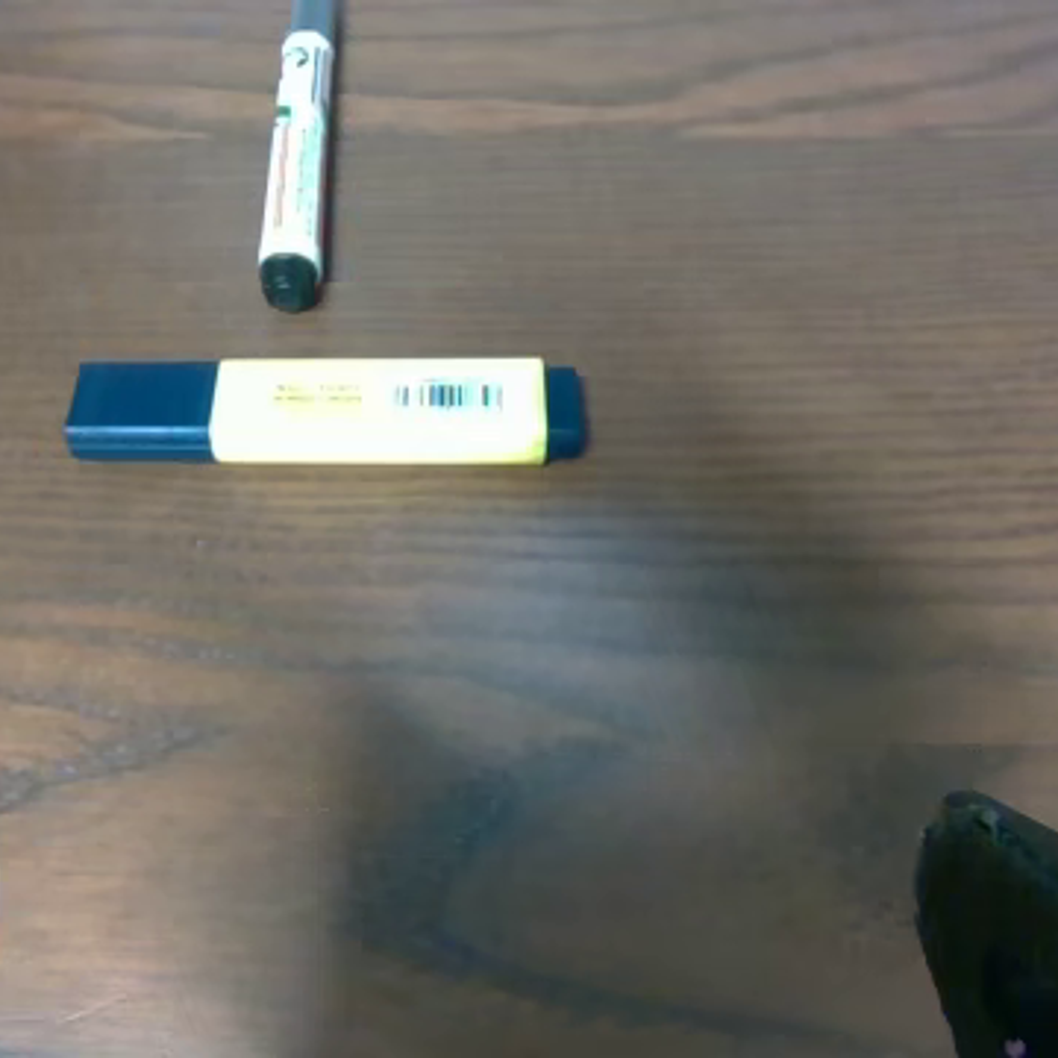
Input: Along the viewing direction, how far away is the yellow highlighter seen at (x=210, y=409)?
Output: 21cm or so.
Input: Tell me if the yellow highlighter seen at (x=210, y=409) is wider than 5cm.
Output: no
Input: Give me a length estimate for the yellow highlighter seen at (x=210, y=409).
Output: Best guess, 12cm.
